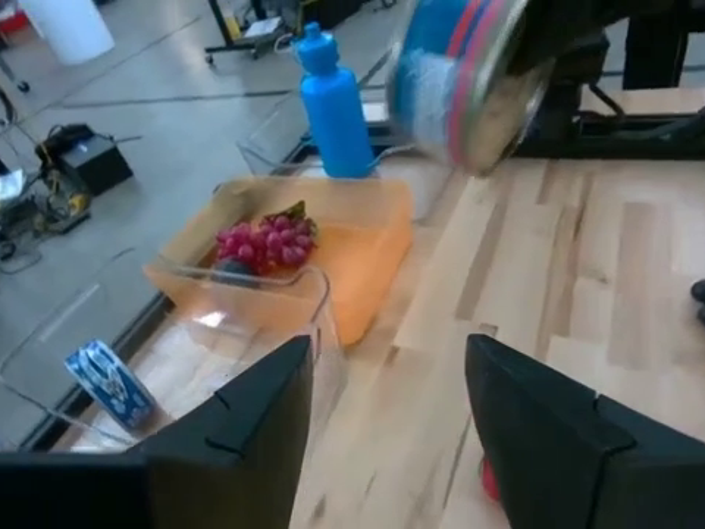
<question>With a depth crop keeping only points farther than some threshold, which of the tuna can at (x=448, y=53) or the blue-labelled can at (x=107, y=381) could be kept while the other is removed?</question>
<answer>The blue-labelled can</answer>
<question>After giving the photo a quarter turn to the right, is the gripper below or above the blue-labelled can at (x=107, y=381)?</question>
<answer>Below</answer>
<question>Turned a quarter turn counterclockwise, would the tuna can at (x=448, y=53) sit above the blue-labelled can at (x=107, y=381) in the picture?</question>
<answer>Yes</answer>
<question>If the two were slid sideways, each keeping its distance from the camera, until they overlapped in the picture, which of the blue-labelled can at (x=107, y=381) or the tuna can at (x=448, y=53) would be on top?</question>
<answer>The tuna can</answer>
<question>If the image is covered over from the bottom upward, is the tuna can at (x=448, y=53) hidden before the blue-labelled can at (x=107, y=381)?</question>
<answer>No</answer>
